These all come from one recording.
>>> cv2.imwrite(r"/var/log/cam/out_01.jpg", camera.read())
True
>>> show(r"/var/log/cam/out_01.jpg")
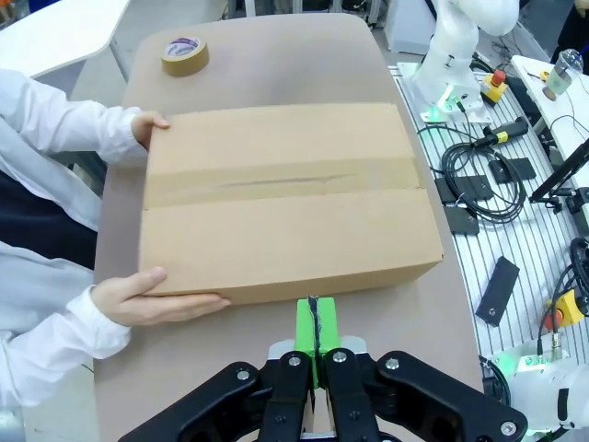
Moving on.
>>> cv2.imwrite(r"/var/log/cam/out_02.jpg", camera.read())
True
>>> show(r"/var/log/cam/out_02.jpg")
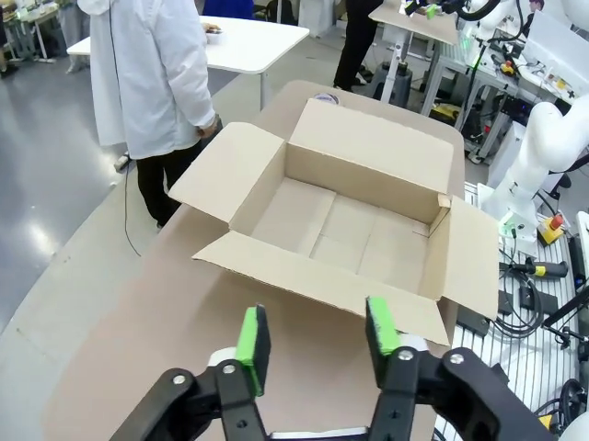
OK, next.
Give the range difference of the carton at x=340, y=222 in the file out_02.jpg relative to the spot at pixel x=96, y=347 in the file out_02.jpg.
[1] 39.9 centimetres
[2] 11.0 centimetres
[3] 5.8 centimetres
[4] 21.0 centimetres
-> [4] 21.0 centimetres
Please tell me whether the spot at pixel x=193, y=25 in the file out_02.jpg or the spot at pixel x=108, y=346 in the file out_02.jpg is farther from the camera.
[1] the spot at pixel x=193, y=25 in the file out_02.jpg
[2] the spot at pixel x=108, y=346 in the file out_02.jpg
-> [1] the spot at pixel x=193, y=25 in the file out_02.jpg
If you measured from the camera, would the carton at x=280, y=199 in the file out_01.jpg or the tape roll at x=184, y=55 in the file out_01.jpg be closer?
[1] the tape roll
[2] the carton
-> [2] the carton
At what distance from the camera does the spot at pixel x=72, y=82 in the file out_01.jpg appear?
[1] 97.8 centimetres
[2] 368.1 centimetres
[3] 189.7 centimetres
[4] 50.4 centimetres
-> [3] 189.7 centimetres
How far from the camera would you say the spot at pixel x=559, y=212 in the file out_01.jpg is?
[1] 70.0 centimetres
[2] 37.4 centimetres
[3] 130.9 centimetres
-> [1] 70.0 centimetres
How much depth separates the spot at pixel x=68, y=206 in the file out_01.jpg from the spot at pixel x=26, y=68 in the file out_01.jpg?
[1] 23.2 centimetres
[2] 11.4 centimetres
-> [1] 23.2 centimetres
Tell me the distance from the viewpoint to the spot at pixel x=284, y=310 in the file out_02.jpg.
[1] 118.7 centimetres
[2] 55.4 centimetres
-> [2] 55.4 centimetres
